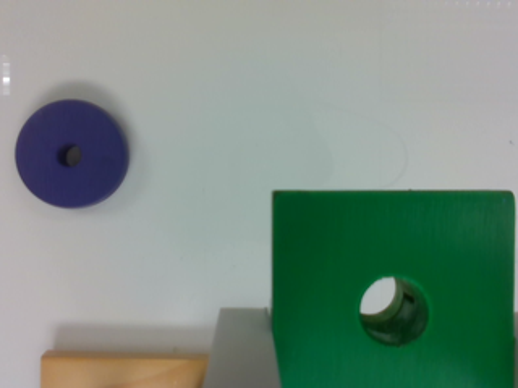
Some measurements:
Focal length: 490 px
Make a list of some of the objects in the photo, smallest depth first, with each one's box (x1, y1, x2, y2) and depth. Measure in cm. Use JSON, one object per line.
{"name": "wooden block", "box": [40, 351, 207, 388], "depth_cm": 35.2}
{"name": "purple round disc", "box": [16, 100, 130, 209], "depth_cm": 36.9}

